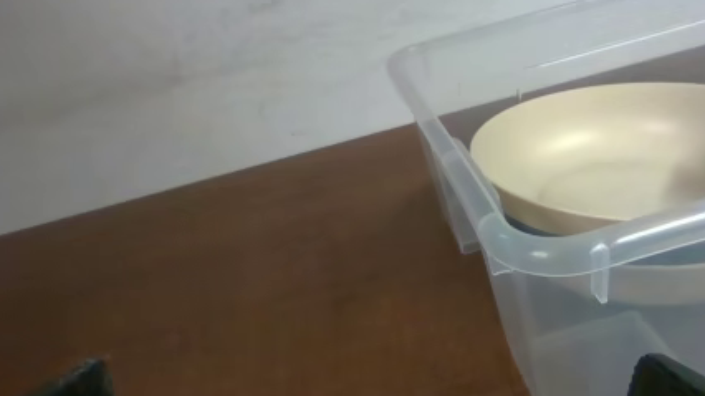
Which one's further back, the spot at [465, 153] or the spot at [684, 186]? The spot at [684, 186], by depth.
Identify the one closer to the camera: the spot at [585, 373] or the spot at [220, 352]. The spot at [585, 373], I think.
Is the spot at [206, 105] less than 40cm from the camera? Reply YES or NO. NO
